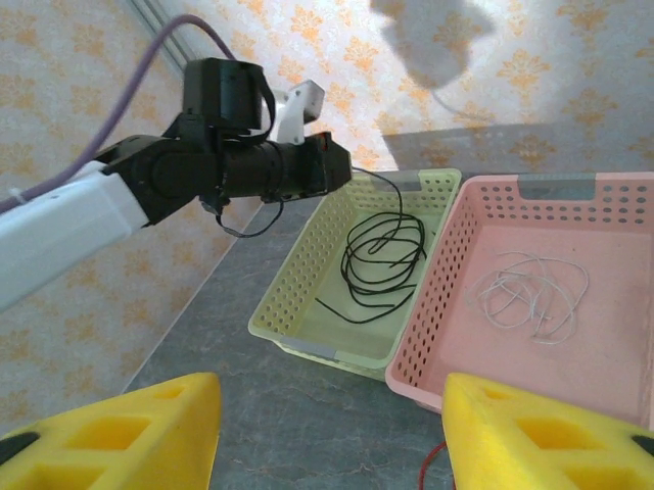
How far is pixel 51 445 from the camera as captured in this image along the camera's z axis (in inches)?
2.39

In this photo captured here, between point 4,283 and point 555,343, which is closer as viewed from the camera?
point 4,283

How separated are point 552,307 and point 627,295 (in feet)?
0.24

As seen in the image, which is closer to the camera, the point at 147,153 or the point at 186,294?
the point at 147,153

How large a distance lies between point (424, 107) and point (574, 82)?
19.8 centimetres

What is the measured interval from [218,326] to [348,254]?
25.0cm

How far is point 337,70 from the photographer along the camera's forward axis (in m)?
0.63

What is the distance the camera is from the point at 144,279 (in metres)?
0.75

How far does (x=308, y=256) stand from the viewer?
1.962ft

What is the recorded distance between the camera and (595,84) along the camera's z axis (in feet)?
1.52

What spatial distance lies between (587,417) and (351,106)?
65.3cm

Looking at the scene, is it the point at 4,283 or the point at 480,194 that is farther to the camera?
the point at 480,194

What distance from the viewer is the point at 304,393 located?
0.51 m

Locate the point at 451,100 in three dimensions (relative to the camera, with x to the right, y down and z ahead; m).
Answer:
(0.172, -0.203, 0.570)

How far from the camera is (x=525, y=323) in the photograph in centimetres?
44.3

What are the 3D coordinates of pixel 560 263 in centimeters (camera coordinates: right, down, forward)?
(27.3, 2.6, 47.1)

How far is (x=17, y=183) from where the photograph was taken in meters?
0.58

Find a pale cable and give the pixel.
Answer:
(531, 291)
